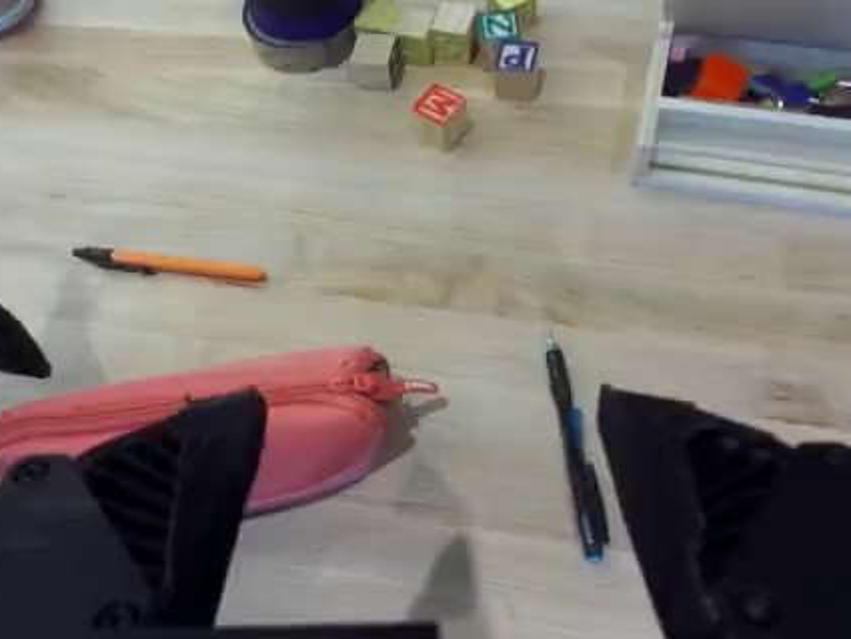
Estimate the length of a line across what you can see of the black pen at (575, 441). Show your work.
Real span ~ 13.1 cm
Edges: (558, 346), (598, 560)
Apparent span = sqrt((598 - 558)**2 + (560 - 346)**2) = 218 px
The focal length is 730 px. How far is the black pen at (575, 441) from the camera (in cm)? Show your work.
Depth = focal length * real span / apparent span = 730 * 13.1 / 218 = 43.9 cm
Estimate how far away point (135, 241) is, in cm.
53.8
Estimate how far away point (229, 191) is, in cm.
54.8
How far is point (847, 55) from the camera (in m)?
0.491
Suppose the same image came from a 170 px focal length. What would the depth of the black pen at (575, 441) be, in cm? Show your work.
Depth = focal length * real span / apparent span = 170 * 13.1 / 218 = 10.2 cm
